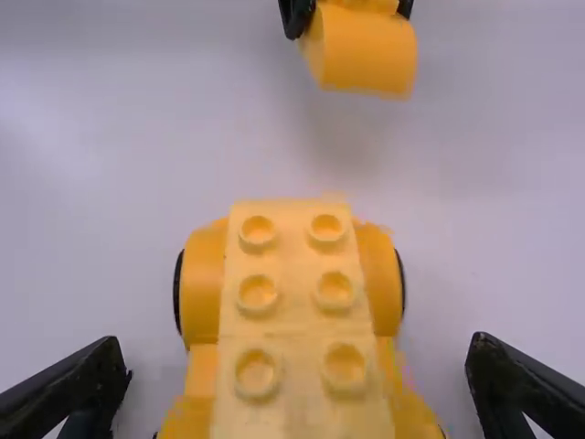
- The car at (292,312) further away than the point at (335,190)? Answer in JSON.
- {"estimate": false}
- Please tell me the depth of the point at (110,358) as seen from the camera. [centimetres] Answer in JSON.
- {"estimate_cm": 8.9}
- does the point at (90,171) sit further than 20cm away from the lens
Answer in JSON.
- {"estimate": false}
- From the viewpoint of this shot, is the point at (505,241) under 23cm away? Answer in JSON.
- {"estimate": true}
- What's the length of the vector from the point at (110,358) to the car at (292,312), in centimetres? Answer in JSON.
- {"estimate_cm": 5.1}
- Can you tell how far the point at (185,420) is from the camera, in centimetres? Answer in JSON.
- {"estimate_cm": 7.1}
